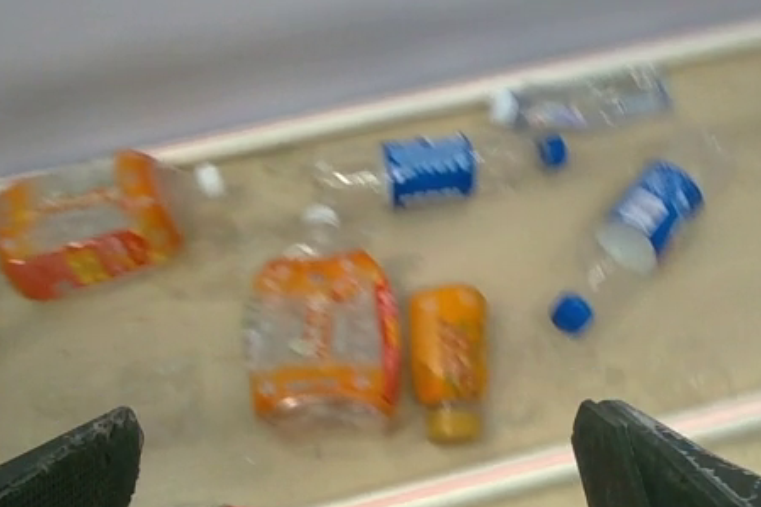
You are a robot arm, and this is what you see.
right shift needed to reach the blue cap at [570, 314]?
Yes.
Compute the distance along the gripper's forward axis from the finger tips to the blue cap at [570, 314]. Tell me briefly.
28.9 cm along the approach axis.
